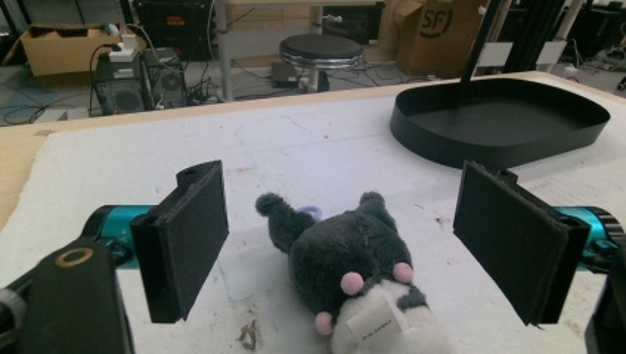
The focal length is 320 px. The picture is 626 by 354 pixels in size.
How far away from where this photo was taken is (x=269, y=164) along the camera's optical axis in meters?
0.31

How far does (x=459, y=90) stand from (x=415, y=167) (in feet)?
0.66

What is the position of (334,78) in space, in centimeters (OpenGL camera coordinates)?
(15.5, 72.1, -234.8)

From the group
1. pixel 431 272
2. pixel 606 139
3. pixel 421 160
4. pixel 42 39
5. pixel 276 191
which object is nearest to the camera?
pixel 431 272

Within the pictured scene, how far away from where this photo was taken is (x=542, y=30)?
162.6 centimetres

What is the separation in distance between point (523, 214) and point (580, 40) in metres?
4.11

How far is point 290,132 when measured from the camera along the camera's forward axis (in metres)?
0.36

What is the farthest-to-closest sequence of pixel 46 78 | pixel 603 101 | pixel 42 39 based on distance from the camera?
pixel 46 78 → pixel 42 39 → pixel 603 101

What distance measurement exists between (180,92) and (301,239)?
149.8cm

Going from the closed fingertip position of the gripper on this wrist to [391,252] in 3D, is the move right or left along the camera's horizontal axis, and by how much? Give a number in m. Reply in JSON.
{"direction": "right", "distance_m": 0.031}

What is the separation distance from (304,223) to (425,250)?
9.9 centimetres

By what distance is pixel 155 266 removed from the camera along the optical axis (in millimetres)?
70

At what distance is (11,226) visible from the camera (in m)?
0.22

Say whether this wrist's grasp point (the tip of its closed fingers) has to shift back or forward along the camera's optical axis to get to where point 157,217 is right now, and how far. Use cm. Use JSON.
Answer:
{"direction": "back", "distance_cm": 4.3}

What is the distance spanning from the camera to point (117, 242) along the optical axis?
0.248 ft

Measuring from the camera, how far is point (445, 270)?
0.22 m

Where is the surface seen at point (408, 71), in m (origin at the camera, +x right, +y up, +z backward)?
(0.743, 0.827, -2.500)

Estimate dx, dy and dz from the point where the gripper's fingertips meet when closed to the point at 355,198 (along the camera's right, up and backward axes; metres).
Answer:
(0.026, -0.011, -0.161)

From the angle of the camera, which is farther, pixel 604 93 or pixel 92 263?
pixel 604 93

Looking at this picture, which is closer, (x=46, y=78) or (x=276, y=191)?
(x=276, y=191)

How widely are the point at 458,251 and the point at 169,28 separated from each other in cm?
248.2

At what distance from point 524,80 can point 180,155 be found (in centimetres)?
49.1

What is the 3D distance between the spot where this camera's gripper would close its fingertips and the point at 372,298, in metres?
0.06

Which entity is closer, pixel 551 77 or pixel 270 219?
pixel 270 219

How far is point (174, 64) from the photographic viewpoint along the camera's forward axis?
1428mm

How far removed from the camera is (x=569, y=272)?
0.07 m

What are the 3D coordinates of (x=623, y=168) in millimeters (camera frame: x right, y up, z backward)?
(336, 9, -344)
